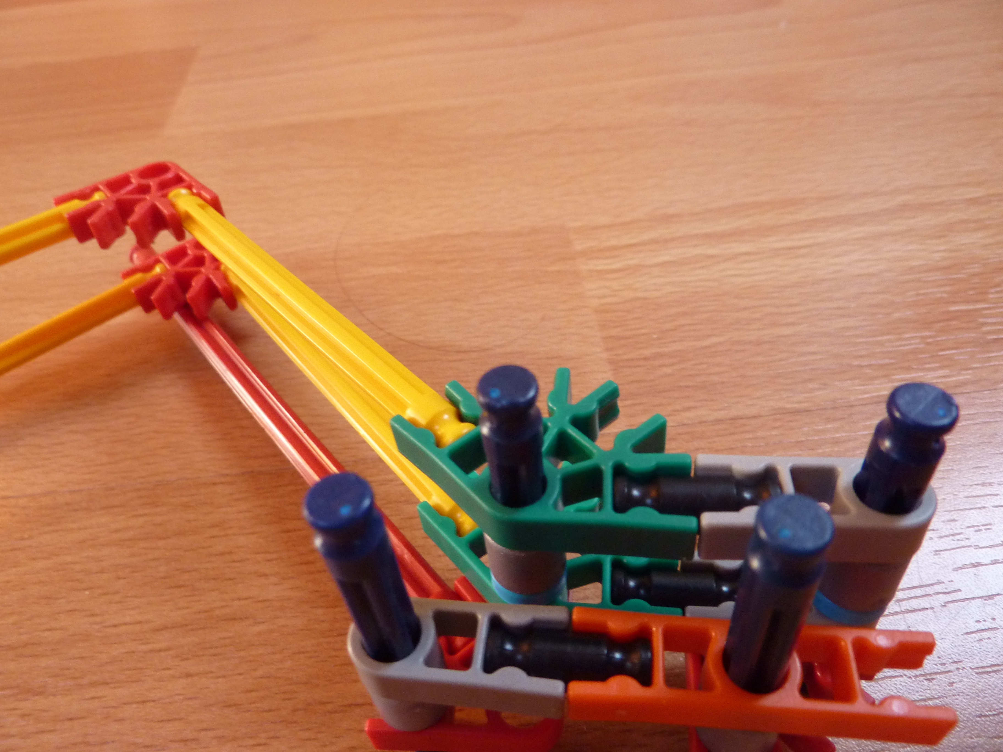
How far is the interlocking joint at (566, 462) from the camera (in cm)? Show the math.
Edges: (397, 446), (692, 464)
Actual size ≈ 3.5 cm
Apparent size = √((692 - 397)² + (464 - 446)²) = 296 px
Focal length ≈ 720 px
Depth = focal length × actual size / apparent size = 720 × 3.5 / 296 = 8.5 cm
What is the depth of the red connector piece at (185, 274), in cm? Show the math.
Edges: (138, 302), (219, 263)
Actual size ≈ 1.9 cm
Apparent size = √((219 - 138)² + (302 - 263)²) = 90 px
Depth = focal length × actual size / apparent size = 720 × 1.9 / 90 = 15.2 cm
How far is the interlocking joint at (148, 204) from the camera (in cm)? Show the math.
Edges: (74, 235), (209, 188)
Actual size ≈ 2.7 cm
Apparent size = √((209 - 74)² + (235 - 188)²) = 143 px
Depth = focal length × actual size / apparent size = 720 × 2.7 / 143 = 13.6 cm
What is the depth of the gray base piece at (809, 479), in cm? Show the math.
Edges: (701, 514), (930, 520)
Actual size ≈ 2.5 cm
Apparent size = √((930 - 701)² + (520 - 514)²) = 229 px
Depth = focal length × actual size / apparent size = 720 × 2.5 / 229 = 7.9 cm
